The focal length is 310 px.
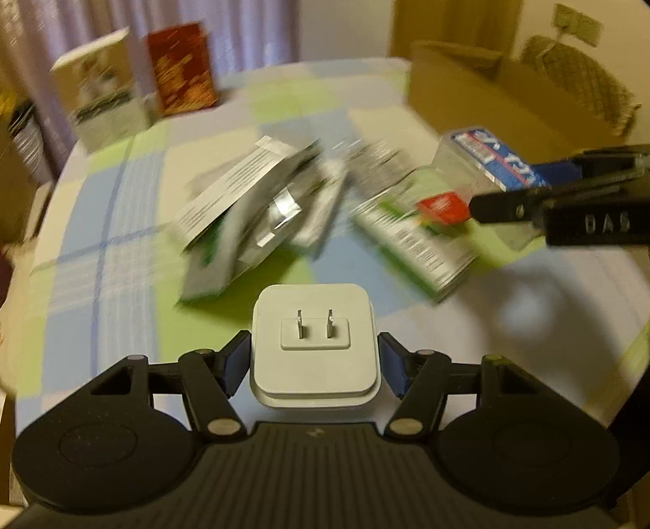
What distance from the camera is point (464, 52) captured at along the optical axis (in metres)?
0.414

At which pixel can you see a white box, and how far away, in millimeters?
(101, 92), 338 millimeters

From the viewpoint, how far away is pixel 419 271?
0.251 meters

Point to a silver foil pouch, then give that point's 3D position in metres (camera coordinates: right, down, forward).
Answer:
[259,221], at (-0.053, -0.035, 0.248)

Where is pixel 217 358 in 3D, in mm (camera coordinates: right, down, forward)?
(-39, 34, 105)

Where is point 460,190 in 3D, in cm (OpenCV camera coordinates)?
(8.3, -4.5, 17.5)

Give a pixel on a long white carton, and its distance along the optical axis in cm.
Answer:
(234,188), 25.3 cm

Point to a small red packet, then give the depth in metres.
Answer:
(443,209), 0.307 metres

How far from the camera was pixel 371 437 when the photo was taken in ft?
0.193

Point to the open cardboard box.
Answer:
[489,92]

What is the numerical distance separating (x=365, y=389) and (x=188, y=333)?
178mm

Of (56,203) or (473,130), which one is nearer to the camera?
(473,130)

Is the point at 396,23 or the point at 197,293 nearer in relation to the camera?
the point at 197,293

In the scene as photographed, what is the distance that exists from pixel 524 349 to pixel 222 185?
307 millimetres

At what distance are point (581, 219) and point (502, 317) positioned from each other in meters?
0.191

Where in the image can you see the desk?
(113, 246)

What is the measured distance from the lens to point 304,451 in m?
0.054

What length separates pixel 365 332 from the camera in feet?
0.447

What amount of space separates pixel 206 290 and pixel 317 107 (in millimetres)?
387

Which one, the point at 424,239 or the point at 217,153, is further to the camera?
the point at 217,153

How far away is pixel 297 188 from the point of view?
0.282m

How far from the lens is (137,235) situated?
1.001 ft

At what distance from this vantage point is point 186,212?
0.240m
